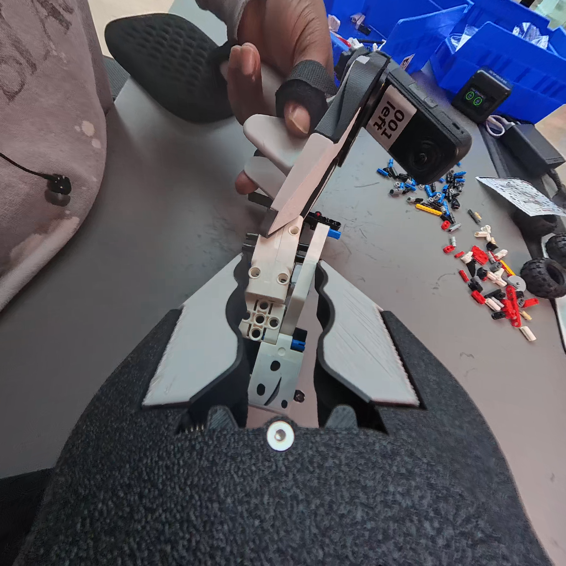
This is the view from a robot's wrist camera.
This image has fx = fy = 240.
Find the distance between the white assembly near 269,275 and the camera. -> approximately 0.135m
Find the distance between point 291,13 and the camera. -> approximately 0.147m
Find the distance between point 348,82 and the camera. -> approximately 0.138m
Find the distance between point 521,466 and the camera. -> approximately 0.221m
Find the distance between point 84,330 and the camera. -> approximately 0.176m
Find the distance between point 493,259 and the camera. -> approximately 0.318m
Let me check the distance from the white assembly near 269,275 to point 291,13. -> approximately 0.164m
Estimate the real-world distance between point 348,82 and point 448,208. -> approximately 0.288m
